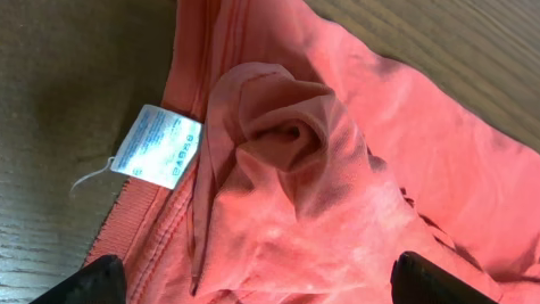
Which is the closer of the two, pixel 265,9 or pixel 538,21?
Going with pixel 265,9.

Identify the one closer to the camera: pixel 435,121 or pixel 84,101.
I'd say pixel 84,101.

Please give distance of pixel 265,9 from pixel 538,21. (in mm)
I'd say 261 mm.

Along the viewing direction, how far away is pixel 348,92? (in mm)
Maybe 210 mm.

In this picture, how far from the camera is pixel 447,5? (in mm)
That's 253 mm.

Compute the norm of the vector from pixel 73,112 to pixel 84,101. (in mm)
About 6 mm apart.

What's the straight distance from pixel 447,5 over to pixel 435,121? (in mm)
I'd say 82 mm.

